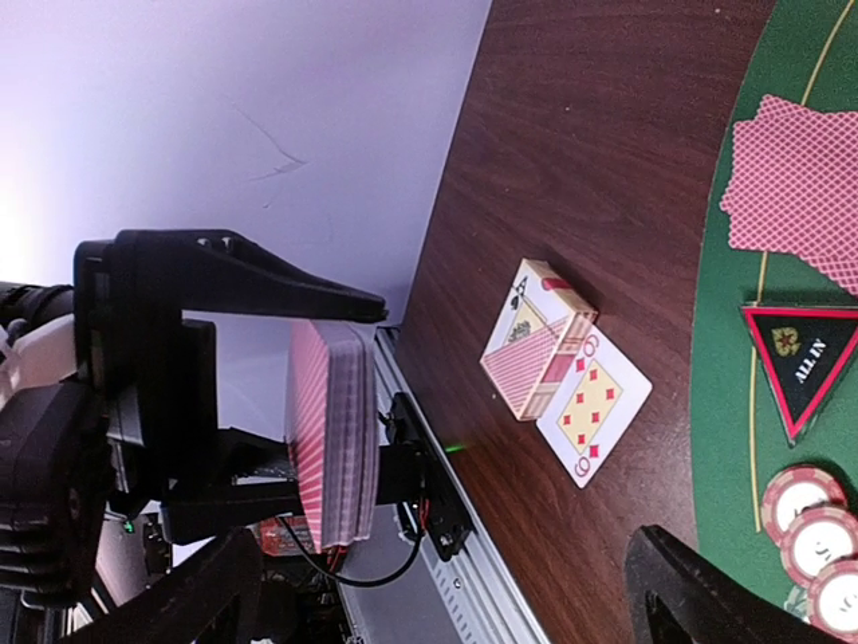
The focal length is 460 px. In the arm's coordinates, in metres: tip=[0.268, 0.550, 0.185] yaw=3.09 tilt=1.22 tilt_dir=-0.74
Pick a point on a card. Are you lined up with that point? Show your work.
Card: at (599, 396)
Going straight down, the gripper lands at: (766, 469)
Gap right in the image ≈ -0.107 m
Gap up in the image ≈ 0.044 m
Image right, in the arm's axes = (cos(yaw), sin(yaw)) = (cos(3.09), sin(3.09)) = (-0.999, 0.052)
Image up, in the arm's axes = (-sin(yaw), cos(yaw)) = (-0.052, -0.999)
Move = gap right × image right + gap up × image up = -0.107 × (-0.999, 0.052) + 0.044 × (-0.052, -0.999) = (0.105, -0.050) m
Target = tip + move = (0.268, 0.550) + (0.105, -0.050) = (0.373, 0.500) m
Distance to move = √(0.105² + (-0.050)²) = 0.116 m
Lined up (within 0.02 m)? 0.116 ≥ 0.02, so no
